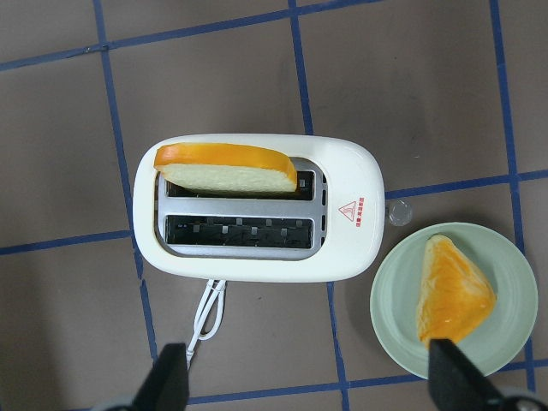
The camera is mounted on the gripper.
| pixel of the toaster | (256,267) |
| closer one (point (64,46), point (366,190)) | point (366,190) |
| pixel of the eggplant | No eggplant visible |
